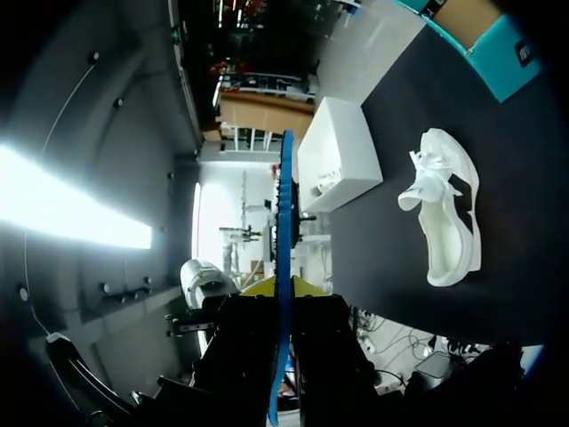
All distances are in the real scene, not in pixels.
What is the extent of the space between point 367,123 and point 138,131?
141.13 inches

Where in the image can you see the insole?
(285,205)

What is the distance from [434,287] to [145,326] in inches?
167.41

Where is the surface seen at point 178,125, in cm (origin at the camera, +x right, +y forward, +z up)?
(-251.5, 356.4, 196.4)

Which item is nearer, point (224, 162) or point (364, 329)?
point (364, 329)

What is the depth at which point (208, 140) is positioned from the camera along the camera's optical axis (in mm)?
4683

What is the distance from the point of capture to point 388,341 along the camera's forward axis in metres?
1.177

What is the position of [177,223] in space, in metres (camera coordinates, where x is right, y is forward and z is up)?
(-2.810, 4.296, -0.356)

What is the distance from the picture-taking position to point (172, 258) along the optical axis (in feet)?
13.361

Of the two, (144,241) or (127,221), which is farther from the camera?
(144,241)

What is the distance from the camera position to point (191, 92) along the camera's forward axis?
311.5cm

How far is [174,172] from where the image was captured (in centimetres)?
448.3

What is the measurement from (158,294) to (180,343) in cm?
215.8

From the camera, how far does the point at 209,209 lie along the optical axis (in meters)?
4.548

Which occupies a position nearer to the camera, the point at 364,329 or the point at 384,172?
the point at 384,172

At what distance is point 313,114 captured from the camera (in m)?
3.093

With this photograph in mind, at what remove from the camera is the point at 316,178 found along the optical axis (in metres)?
0.733

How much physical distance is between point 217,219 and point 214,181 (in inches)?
39.69
